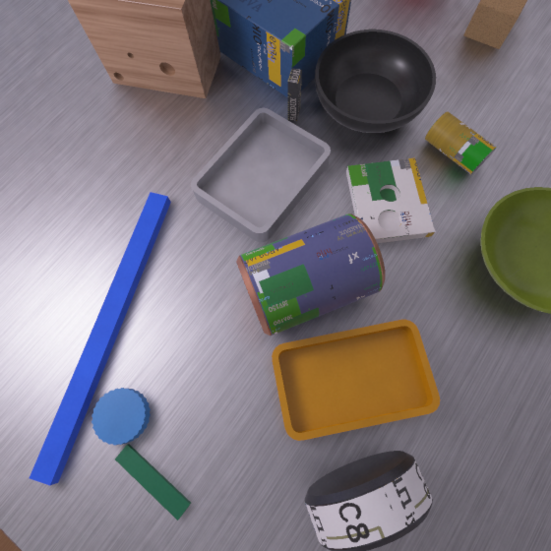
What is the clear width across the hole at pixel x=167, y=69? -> approximately 1.7 cm
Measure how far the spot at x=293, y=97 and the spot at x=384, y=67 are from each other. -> approximately 12.6 cm
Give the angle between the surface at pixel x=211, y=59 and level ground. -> approximately 90°
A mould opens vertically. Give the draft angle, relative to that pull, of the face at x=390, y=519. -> approximately 84°
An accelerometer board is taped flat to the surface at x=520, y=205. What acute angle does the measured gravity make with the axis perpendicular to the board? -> approximately 53°
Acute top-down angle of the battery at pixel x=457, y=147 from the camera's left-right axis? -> approximately 47°
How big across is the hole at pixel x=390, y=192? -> approximately 2.0 cm
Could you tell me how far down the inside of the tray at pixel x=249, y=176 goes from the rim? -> approximately 1.5 cm
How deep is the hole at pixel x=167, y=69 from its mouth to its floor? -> approximately 0.7 cm
